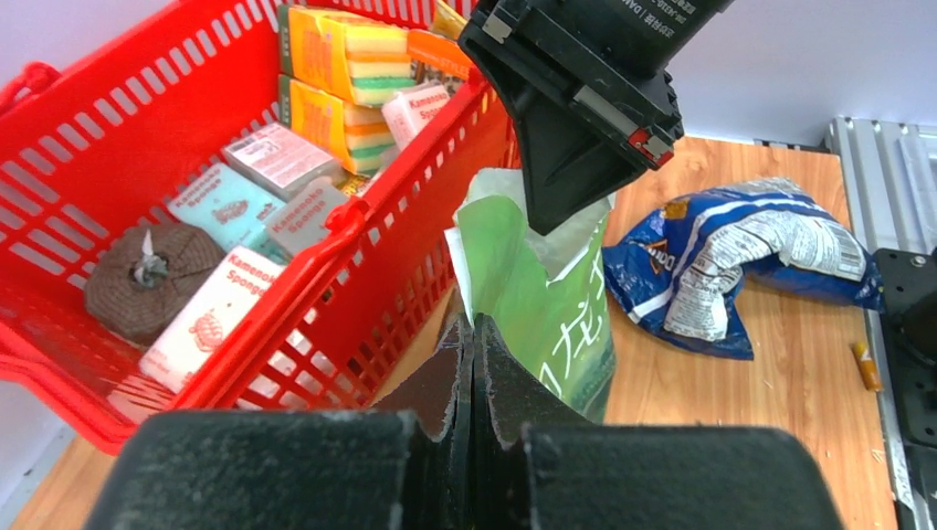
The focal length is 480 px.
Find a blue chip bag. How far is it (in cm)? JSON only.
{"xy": [746, 229], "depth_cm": 39.2}
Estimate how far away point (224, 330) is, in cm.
33.9
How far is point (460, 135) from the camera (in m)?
0.332
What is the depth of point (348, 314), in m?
0.318
